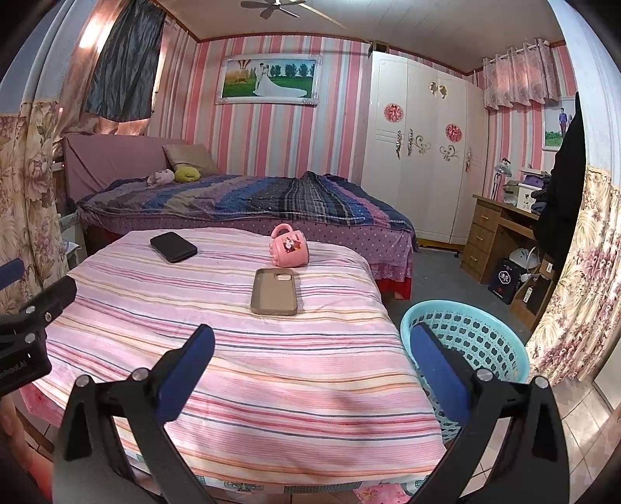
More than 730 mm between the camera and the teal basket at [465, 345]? No.
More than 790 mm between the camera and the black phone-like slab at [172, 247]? No.
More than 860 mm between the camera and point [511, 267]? Yes.
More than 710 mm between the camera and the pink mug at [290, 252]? No.
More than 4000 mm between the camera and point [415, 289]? No.
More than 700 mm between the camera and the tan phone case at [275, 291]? No.
